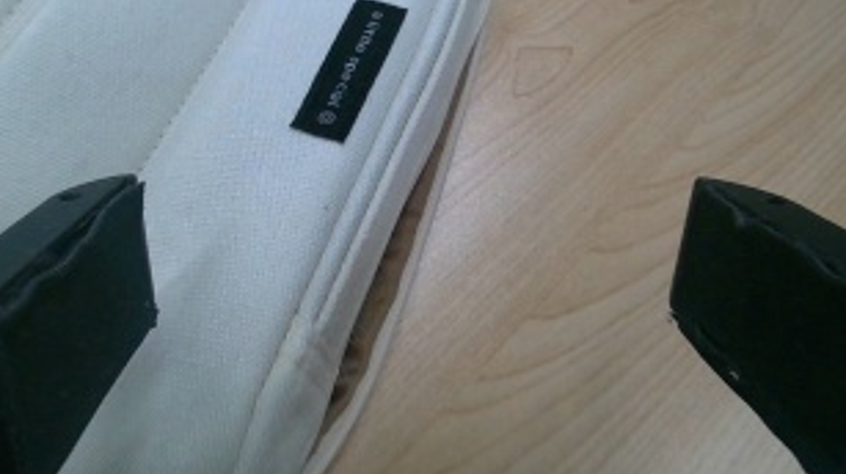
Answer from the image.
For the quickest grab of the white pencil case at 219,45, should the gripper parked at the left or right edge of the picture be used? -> Left.
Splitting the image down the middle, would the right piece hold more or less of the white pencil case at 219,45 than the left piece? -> Less.
